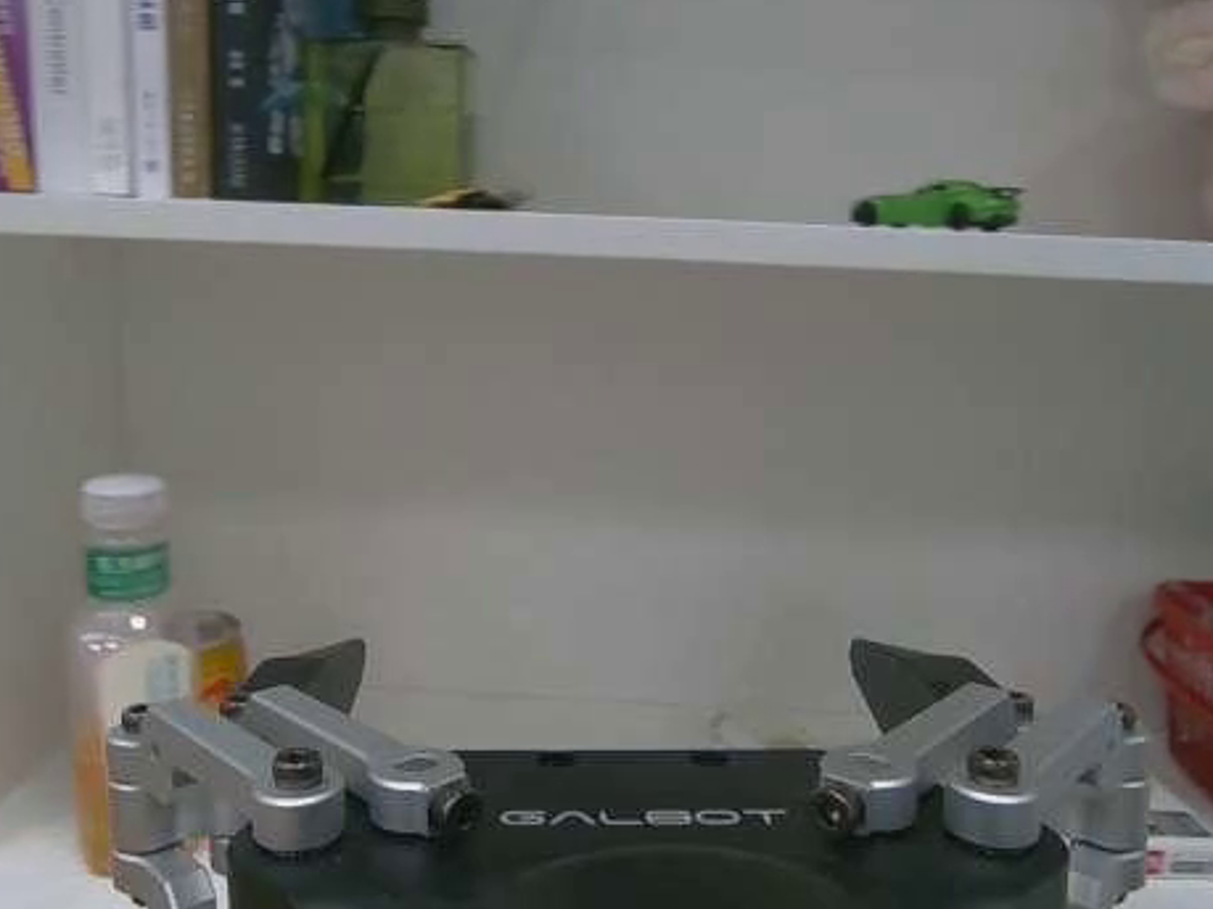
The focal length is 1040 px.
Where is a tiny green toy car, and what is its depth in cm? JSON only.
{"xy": [960, 207], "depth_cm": 49.7}
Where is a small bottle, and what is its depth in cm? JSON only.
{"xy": [125, 664], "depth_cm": 51.5}
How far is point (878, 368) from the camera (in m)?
0.706
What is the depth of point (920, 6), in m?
0.661
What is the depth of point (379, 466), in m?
0.733
